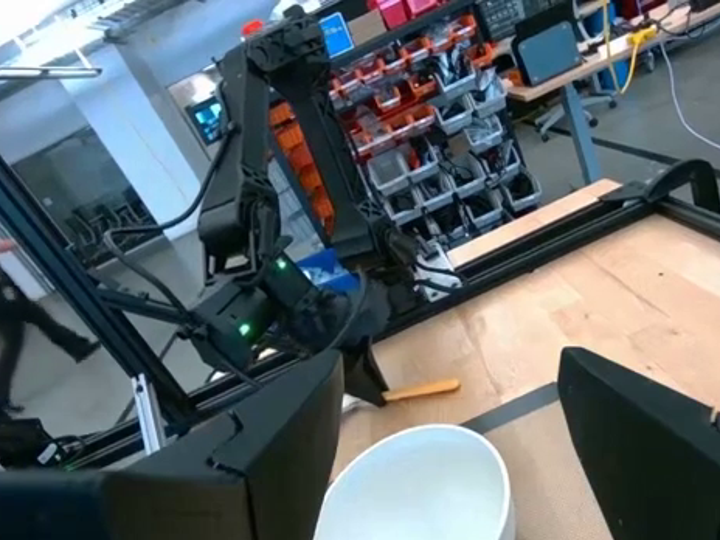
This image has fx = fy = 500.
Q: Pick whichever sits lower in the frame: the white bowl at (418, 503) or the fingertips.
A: the white bowl at (418, 503)
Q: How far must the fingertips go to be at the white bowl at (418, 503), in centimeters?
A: 34
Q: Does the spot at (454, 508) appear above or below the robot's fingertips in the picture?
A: below
